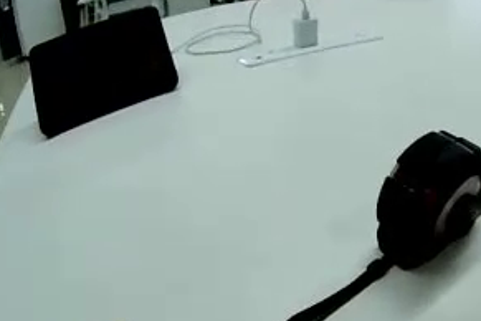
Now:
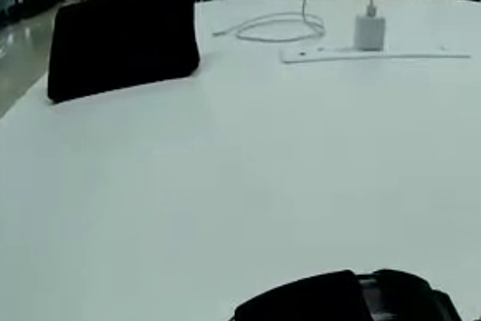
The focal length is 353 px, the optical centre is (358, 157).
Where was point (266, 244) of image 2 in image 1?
[325, 173]
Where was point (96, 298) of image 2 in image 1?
[226, 244]
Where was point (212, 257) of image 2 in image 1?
[295, 190]
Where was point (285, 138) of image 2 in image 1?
[289, 115]
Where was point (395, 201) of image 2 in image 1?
[384, 135]
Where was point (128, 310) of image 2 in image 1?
[258, 239]
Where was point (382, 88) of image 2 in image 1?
[333, 72]
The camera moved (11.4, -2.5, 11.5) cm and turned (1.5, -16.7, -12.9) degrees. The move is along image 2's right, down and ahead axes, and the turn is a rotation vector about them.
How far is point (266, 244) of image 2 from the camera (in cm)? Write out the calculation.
Same point in image 1: (325, 173)
Lens distortion: small
Corrected for the turn = (325, 173) rotated by (-1.5, 16.7, 12.9) degrees = (424, 186)
Shift in x = 424 - 266 = 158 px
Pixels from centre = 424 - 358 = 66 px
Depth = (focal length * move right - pixels from centre * move ahead) / shift = (353 * 11.4 - 66 * 11.5) / 158 = (4024.2 - 759) / 158 = 3265.2 / 158 = 20.7 cm
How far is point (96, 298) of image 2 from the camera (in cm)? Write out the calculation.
Same point in image 1: (226, 244)
Lens distortion: too large to triangulate
Estimated depth ≈ 15.1 cm
